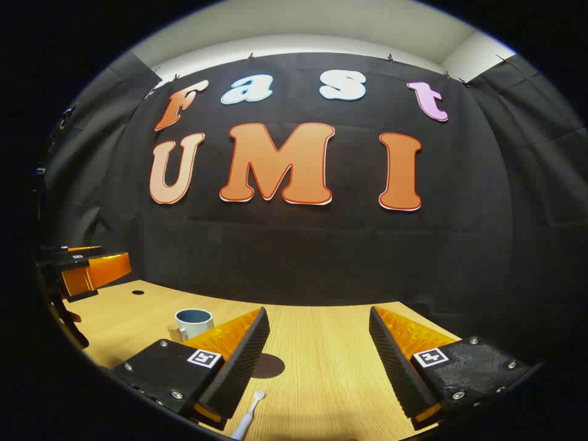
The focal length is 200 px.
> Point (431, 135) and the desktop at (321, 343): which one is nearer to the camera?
Should be the desktop at (321, 343).
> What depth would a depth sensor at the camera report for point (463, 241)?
It's 53.0 centimeters away.
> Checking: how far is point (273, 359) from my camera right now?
Around 29.3 centimeters.
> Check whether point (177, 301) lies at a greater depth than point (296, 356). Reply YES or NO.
YES
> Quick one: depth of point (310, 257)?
Roughly 57.8 centimeters.
